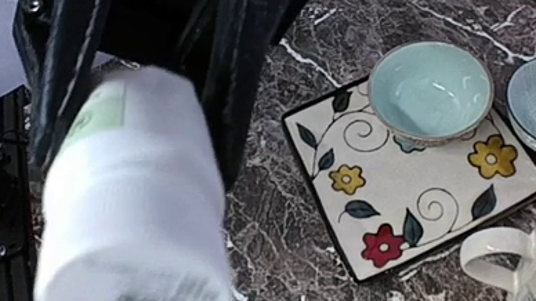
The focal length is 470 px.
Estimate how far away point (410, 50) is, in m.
0.45
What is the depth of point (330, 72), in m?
0.56
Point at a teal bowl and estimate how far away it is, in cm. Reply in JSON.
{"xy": [431, 89], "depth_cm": 44.6}
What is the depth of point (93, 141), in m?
0.07
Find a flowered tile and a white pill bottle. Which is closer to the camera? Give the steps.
Flowered tile: at (394, 200), depth ≈ 42.0 cm
White pill bottle: at (133, 289), depth ≈ 5.2 cm
Depths: 5.2 < 42.0
Closer to the camera: white pill bottle
